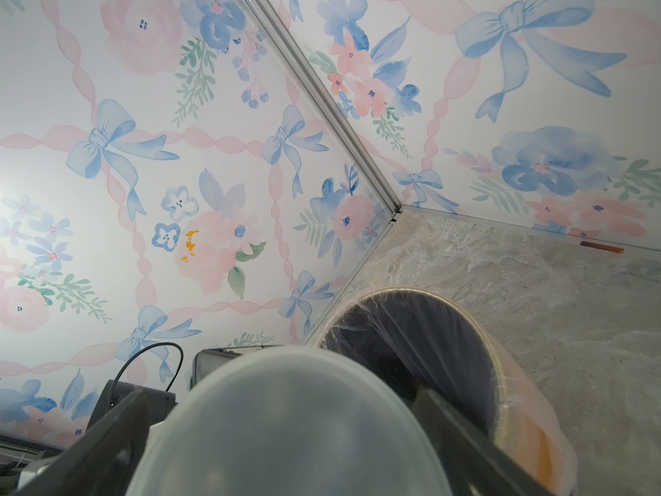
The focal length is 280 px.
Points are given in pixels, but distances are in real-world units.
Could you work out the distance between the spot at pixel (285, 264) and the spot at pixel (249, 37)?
0.499 meters
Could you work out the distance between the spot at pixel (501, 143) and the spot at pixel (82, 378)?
0.940 meters
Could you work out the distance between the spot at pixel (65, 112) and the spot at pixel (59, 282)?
0.293 meters
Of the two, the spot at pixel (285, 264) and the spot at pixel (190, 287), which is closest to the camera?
the spot at pixel (190, 287)
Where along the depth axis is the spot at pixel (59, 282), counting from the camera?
0.460 meters
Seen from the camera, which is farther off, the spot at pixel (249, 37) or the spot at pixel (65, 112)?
the spot at pixel (249, 37)
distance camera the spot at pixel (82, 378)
0.535 meters
